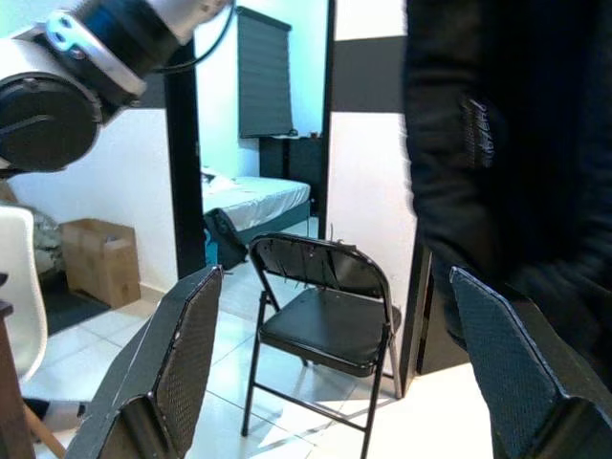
- Need depth of the point at (350, 358) from the camera. Use a full sentence.
- Looking through the camera, the point at (350, 358) is about 0.896m away.
- Which is further into the scene, the point at (135, 90) or the point at (531, 356)? Use a full sentence.
- Of the two, the point at (135, 90) and the point at (531, 356), the farther is the point at (135, 90).
- How long would a straight line from the point at (531, 356) to the point at (350, 358) be? Use a full sentence.
- As the crow flies, the point at (531, 356) to the point at (350, 358) is 0.875m.
- closest to cam between the point at (300, 273) and the point at (183, 441)? Use a full sentence.
- Between the point at (300, 273) and the point at (183, 441), the one more in the foreground is the point at (183, 441).
